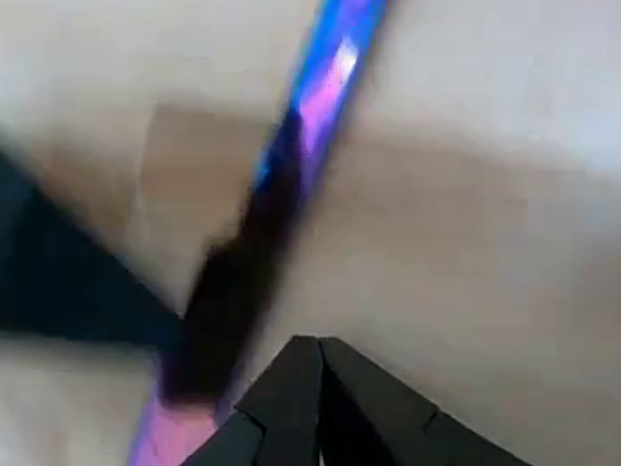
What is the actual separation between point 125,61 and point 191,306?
0.203 feet

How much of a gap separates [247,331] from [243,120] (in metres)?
0.043

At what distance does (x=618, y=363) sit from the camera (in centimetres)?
8.4

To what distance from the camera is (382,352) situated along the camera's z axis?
0.101m

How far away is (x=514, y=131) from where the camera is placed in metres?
0.094

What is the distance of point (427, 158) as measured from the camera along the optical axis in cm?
10.0

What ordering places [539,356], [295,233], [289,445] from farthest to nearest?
[295,233] → [539,356] → [289,445]

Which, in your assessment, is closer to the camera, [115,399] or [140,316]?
[140,316]

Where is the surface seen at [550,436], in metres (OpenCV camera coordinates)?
(0.036, 0.030, 0.087)

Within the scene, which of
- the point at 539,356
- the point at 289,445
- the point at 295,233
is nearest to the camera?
the point at 289,445

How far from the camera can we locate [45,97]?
0.501 ft

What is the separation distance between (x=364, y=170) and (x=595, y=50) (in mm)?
39

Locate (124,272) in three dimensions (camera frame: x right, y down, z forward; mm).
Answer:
(-31, 7, 94)

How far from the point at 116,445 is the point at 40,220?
0.070 meters

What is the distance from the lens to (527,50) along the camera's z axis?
0.094 metres

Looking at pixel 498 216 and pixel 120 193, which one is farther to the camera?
pixel 120 193

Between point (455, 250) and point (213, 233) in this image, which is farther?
point (213, 233)

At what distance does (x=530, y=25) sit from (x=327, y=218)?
4.5 centimetres

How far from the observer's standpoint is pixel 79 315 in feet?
0.289

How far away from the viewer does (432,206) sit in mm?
99

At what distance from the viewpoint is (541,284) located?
0.090m

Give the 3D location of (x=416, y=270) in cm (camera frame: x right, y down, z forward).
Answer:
(1.8, 0.6, 9.9)
